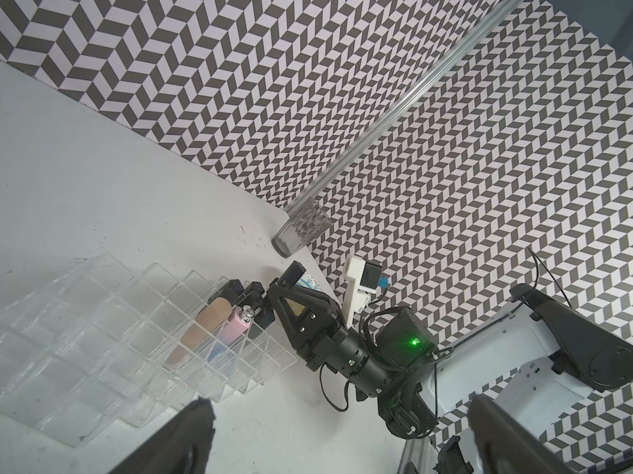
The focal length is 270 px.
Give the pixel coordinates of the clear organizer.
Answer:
(62, 348)

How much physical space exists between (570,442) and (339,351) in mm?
675

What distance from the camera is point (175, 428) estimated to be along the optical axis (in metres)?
0.073

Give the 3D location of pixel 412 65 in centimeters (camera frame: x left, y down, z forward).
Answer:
(-27.8, -45.7, 77.8)

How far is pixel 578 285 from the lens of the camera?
0.603 metres

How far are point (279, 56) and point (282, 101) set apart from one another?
0.090 meters

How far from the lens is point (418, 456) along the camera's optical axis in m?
0.556

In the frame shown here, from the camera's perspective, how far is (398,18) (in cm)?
64.2

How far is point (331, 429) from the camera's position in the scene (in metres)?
0.405

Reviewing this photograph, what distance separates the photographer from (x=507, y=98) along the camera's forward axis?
72.5 centimetres

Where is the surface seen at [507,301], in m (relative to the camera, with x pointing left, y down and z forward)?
(-0.500, 0.158, 0.662)

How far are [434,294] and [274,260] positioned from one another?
46.0 centimetres

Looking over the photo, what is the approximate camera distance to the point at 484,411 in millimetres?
75

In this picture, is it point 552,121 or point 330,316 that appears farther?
point 552,121

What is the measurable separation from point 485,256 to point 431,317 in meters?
0.215

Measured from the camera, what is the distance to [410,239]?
0.790 m

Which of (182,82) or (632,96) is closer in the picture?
(182,82)

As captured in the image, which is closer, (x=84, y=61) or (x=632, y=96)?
(x=84, y=61)
